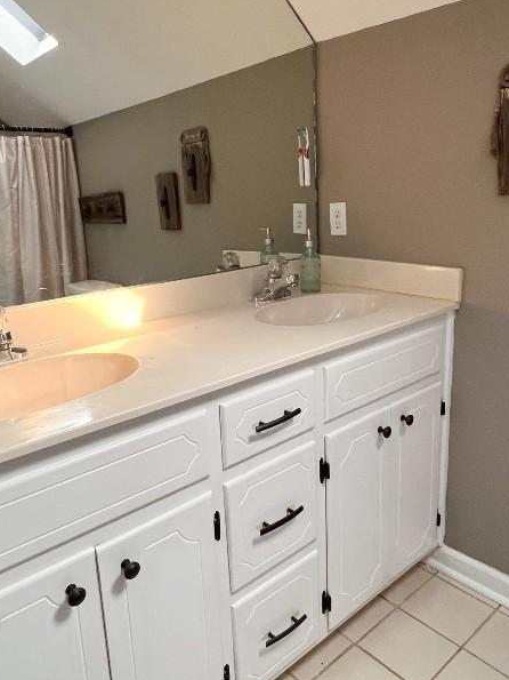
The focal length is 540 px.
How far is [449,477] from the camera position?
1828mm

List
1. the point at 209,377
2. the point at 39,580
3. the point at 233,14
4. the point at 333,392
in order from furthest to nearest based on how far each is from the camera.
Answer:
the point at 233,14 → the point at 333,392 → the point at 209,377 → the point at 39,580

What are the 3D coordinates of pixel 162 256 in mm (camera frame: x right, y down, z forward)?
(-276, -250, 1603)

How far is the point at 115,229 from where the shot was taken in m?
1.48

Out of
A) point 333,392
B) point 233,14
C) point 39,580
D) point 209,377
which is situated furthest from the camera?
point 233,14

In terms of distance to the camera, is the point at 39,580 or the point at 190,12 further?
the point at 190,12

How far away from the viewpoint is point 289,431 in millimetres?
1281

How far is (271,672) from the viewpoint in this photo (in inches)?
54.4

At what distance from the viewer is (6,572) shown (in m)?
0.88

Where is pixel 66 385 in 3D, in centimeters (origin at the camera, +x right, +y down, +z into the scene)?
(-45, 11, 128)

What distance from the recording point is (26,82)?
126 cm

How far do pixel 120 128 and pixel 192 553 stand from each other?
3.60 feet

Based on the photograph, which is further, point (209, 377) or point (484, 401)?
point (484, 401)

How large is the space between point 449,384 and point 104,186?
3.94 feet

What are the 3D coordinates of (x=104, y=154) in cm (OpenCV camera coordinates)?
(-41, -50, 142)

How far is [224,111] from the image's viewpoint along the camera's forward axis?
1.70 meters

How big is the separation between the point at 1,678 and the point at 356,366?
966mm

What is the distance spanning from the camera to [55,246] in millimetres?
1372

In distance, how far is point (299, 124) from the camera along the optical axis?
6.20 ft

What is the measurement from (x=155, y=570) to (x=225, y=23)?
1.54 meters

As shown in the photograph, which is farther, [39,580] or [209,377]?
[209,377]

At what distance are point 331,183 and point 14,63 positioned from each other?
1.09 metres

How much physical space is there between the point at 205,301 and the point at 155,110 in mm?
593
